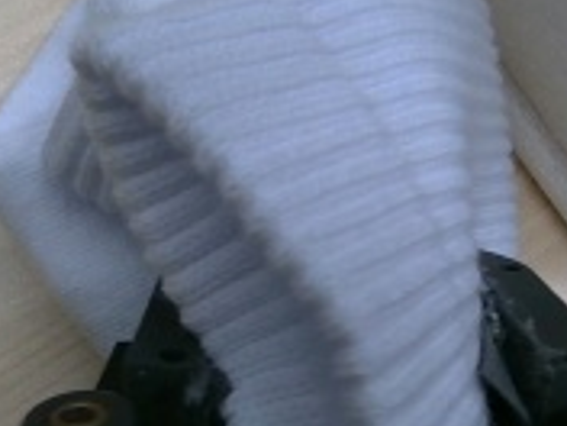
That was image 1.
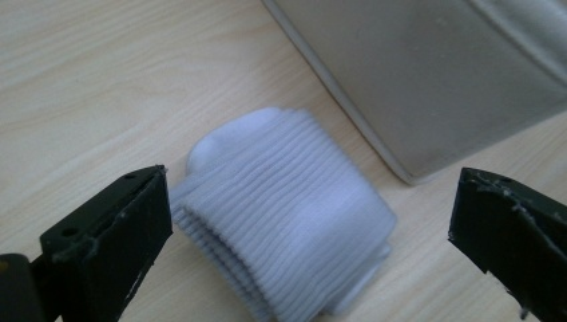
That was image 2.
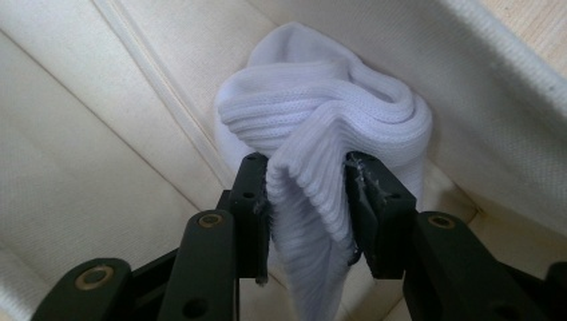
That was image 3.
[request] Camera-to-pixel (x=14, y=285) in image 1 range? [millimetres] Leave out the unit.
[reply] 115
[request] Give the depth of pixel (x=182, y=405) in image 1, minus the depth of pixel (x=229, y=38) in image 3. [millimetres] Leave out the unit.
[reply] -75
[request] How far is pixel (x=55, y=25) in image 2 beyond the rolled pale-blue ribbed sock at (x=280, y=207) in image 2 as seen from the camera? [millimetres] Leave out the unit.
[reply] 51
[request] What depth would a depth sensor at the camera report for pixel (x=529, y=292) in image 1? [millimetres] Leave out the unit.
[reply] 87
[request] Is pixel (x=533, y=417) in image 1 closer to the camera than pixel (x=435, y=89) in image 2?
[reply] Yes
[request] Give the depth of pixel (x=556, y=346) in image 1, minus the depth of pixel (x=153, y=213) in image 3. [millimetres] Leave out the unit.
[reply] -80
